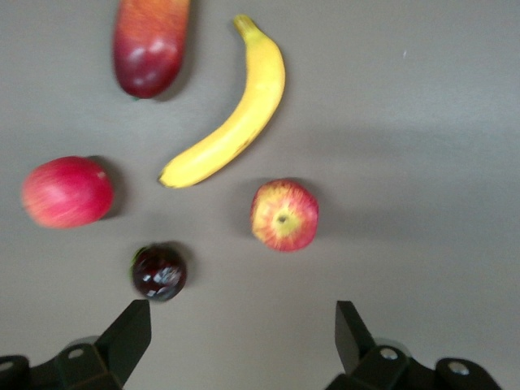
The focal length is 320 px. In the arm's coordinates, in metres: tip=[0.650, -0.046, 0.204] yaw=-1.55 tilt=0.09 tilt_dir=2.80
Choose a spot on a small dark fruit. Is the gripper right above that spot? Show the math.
Small dark fruit: at (160, 272)
Going straight down, the gripper lands at: (256, 237)
Error right in the image ≈ -0.101 m
Error up in the image ≈ -0.040 m
Image right, in the arm's axes = (cos(yaw), sin(yaw)) = (cos(-1.55), sin(-1.55)) = (0.021, -1.000)
Image up, in the arm's axes = (-sin(yaw), cos(yaw)) = (1.000, 0.021)
Move = error right · image right + error up · image up = -0.101 · (0.021, -1.000) + (-0.040) · (1.000, 0.021) = (-0.042, 0.100) m
Goal = tip + move = (0.650, -0.046) + (-0.042, 0.100) = (0.608, 0.054) m
Distance to move = √((-0.042)² + 0.100²) = 0.108 m
Lined up (within 0.02 m)? 0.108 ≥ 0.02, so no
